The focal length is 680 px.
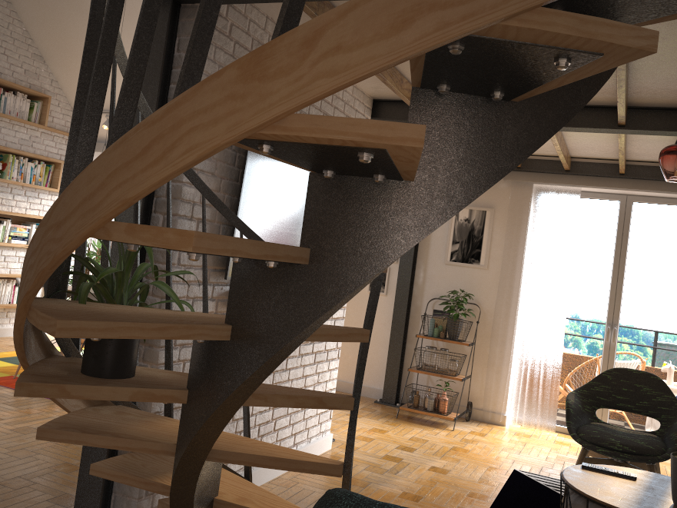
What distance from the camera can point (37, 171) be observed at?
7.71m

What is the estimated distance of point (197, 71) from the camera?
1371mm

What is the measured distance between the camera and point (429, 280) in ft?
21.9

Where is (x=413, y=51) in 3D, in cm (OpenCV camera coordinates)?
(13, -34, 114)

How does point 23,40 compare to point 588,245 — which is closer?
point 588,245

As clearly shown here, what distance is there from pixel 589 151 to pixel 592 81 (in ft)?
13.9

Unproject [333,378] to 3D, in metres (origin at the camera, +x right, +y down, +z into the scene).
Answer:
(-0.04, 0.86, 4.76)

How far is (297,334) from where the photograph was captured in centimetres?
168

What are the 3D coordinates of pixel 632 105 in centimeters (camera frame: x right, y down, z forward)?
(182, -92, 419)

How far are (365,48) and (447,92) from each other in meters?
0.47

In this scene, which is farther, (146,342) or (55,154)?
(55,154)

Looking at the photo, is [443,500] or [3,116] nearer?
[443,500]

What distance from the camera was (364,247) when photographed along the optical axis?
1.63 m

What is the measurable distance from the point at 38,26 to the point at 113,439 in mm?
6349

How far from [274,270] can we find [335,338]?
44 centimetres

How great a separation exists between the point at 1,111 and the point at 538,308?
5.85m

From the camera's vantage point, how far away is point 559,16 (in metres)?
1.16

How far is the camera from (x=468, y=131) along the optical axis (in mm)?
1622

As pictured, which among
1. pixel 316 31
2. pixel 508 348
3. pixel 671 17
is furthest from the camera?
pixel 508 348

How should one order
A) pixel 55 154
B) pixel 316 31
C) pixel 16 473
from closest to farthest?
1. pixel 316 31
2. pixel 16 473
3. pixel 55 154

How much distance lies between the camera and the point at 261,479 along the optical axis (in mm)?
3886

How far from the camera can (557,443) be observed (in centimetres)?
592

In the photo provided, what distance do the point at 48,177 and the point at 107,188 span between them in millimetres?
7173
